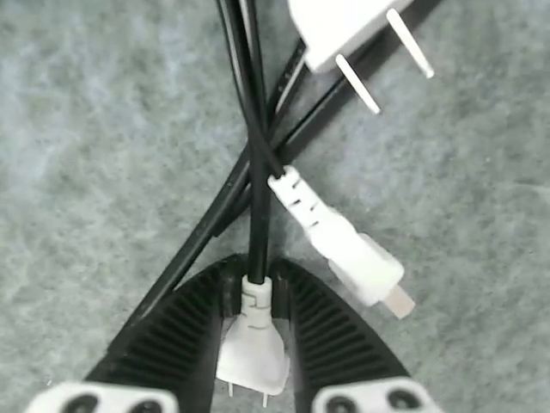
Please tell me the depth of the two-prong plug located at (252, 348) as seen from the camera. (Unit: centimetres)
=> 11.8
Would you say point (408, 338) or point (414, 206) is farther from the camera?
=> point (408, 338)
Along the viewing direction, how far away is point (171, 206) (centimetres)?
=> 11.1
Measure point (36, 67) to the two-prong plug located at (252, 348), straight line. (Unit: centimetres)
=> 9.4
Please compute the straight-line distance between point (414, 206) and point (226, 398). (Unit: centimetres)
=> 10.0
